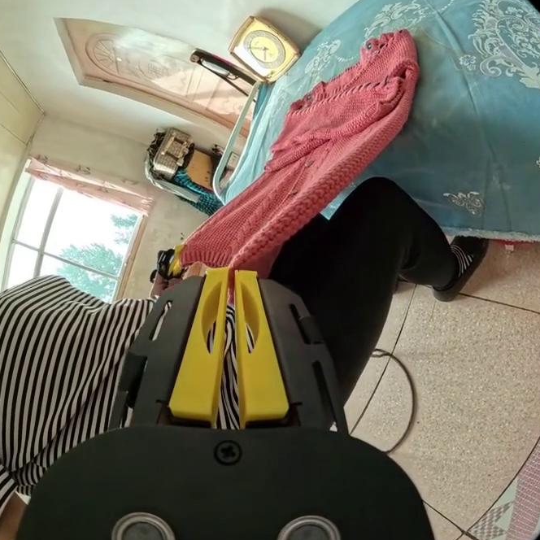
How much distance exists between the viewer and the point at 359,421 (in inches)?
30.18

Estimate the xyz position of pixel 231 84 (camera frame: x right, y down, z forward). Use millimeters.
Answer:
(-229, -1407, 1390)

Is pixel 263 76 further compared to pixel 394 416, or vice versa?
pixel 263 76

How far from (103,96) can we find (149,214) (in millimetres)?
1676

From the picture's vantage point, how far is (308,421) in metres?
0.058

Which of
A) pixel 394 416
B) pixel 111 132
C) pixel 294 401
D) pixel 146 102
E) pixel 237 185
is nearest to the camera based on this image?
pixel 294 401

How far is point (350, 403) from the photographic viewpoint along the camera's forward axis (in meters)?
0.835

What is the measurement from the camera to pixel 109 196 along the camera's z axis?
247.1cm

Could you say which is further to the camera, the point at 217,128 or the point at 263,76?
the point at 217,128

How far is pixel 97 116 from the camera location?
6.551ft

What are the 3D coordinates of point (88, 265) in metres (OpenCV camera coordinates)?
(-2.715, -0.092, 2.713)

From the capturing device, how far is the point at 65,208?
7.809 feet

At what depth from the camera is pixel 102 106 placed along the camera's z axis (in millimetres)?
1786

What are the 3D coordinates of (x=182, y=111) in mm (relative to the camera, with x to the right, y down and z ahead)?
(-842, -1675, 1938)

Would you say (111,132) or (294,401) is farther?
(111,132)

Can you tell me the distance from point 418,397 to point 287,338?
2.798ft

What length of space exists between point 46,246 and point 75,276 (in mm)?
677

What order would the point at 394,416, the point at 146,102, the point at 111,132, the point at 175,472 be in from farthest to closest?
1. the point at 111,132
2. the point at 146,102
3. the point at 394,416
4. the point at 175,472

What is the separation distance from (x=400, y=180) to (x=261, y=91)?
1.262 metres

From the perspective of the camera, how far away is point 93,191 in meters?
2.353

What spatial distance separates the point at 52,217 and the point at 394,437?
4.244 meters

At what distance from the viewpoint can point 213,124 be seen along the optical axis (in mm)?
2115

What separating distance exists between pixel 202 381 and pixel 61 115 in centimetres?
412.8
